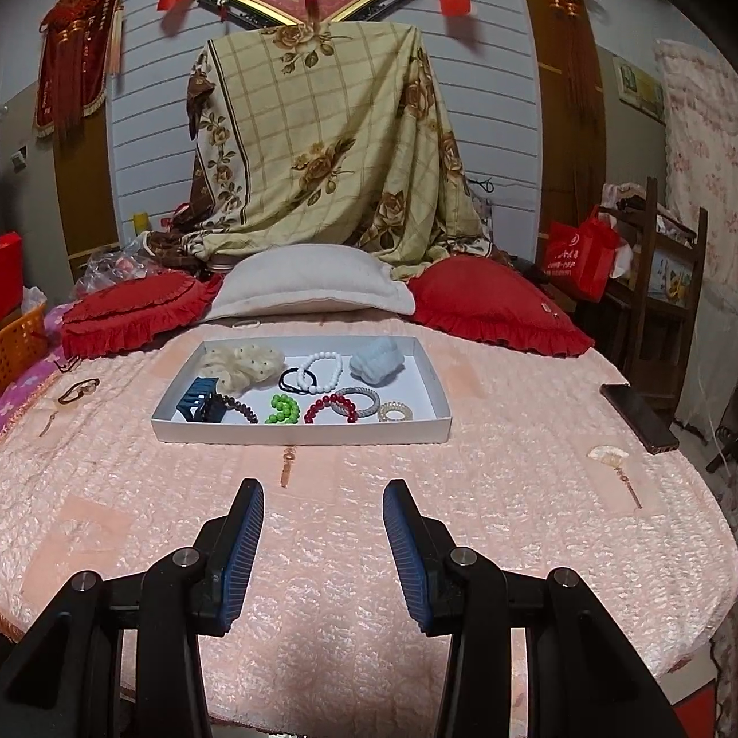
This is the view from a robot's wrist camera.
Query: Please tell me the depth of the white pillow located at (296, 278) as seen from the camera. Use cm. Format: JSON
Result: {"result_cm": 63.6}
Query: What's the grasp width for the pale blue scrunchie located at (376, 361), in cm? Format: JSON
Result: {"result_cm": 5.0}
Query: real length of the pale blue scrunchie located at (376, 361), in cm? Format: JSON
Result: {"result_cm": 7.2}
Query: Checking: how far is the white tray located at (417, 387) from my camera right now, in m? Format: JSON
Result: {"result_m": 0.463}
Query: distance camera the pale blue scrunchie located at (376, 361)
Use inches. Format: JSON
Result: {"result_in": 17.9}
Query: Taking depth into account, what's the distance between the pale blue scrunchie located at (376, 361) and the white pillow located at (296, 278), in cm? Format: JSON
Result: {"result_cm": 27.9}
